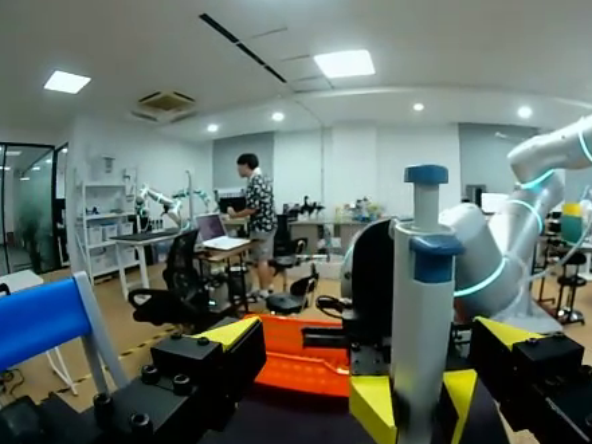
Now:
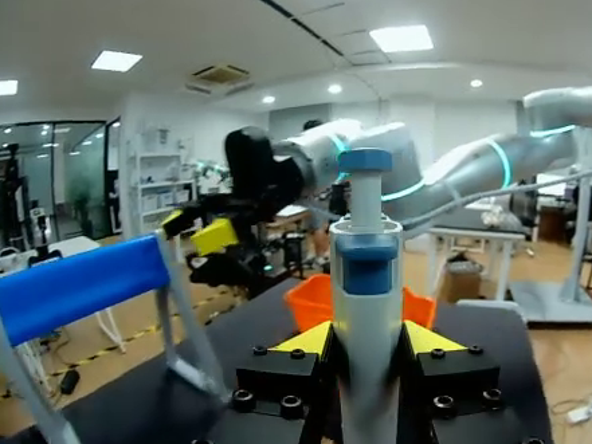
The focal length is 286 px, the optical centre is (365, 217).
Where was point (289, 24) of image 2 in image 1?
[234, 49]
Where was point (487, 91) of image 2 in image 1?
[429, 115]
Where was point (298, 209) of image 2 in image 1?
[241, 242]
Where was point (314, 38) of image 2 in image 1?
[258, 63]
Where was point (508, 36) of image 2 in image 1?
[450, 59]
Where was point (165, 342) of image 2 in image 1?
[100, 389]
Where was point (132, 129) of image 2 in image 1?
[78, 156]
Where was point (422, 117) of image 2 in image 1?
[364, 143]
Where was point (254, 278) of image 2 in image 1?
[198, 314]
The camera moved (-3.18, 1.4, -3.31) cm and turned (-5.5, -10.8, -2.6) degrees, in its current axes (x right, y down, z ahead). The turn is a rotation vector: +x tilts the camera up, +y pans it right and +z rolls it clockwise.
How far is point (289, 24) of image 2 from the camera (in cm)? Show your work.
Same point in image 1: (234, 49)
Lens distortion: too large to triangulate
Depth by eye ≈ 232.4 cm
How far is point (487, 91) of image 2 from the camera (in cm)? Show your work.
Same point in image 1: (429, 115)
Lens distortion: too large to triangulate
Depth by eye ≈ 419.5 cm
